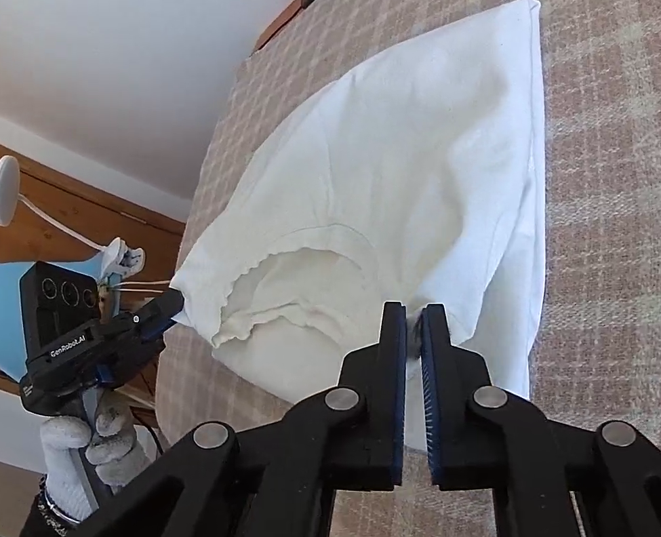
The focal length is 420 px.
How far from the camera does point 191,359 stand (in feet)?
1.38

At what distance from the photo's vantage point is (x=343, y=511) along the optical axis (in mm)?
206

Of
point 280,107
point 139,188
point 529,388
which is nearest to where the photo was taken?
point 529,388

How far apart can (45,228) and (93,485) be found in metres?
1.42

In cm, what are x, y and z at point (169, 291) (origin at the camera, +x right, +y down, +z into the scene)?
(-12.1, 1.9, 29.8)

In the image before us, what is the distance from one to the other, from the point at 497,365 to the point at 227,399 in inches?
9.92

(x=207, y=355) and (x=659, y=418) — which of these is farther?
(x=207, y=355)

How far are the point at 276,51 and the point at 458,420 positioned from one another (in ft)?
1.74

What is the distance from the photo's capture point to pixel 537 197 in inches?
5.88

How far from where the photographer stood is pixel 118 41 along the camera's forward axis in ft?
2.48

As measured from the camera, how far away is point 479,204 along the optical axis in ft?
0.47

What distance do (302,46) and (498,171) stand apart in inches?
14.17

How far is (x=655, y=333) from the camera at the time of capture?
0.11 metres

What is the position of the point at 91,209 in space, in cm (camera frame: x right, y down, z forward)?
(-97.2, -20.2, 148.5)

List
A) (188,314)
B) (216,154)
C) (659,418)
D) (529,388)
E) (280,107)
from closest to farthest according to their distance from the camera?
(659,418) → (529,388) → (188,314) → (280,107) → (216,154)

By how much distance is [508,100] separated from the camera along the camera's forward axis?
0.493 ft

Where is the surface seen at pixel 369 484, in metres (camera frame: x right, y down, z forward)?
(0.006, 0.040, 0.069)

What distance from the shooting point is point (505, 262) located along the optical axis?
145mm

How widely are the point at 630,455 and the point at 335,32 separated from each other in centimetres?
40.5

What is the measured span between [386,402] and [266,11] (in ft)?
2.27

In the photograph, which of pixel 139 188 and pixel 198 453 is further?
pixel 139 188

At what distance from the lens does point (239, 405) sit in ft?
1.03
